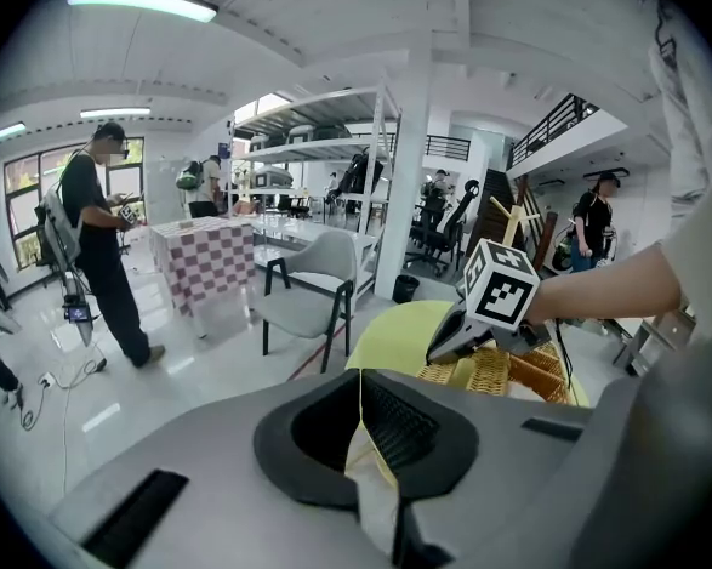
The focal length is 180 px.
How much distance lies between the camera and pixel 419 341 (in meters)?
0.412

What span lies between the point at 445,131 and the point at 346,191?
22.478ft

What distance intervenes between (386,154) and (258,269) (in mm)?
1978

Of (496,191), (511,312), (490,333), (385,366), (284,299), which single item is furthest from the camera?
(496,191)

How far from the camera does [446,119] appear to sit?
4.757 m

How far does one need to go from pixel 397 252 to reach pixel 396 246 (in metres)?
0.063

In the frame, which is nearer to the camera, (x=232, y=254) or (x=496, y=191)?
(x=232, y=254)

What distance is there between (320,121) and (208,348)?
2.442m

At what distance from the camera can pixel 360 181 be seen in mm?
1250

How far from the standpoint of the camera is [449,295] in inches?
73.44

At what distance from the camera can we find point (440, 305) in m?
0.577

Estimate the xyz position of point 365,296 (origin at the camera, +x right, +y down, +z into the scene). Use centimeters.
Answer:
(10.7, 13.5, 201.5)

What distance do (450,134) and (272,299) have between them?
7.993m

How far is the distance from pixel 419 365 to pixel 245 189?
2400 millimetres

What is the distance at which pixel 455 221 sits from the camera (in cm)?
180.9

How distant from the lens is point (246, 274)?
136.6 centimetres

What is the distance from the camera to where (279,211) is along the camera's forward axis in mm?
2909

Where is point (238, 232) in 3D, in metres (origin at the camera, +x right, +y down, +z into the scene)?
(-0.860, -0.376, 1.181)

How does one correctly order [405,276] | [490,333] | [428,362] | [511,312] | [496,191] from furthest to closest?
[496,191] > [405,276] > [428,362] > [490,333] > [511,312]

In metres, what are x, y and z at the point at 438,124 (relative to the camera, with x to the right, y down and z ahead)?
(2.959, -5.769, 4.954)

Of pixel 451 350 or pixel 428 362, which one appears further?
pixel 428 362

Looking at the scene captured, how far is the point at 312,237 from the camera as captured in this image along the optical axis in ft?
5.404

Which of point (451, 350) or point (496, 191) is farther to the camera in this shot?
point (496, 191)
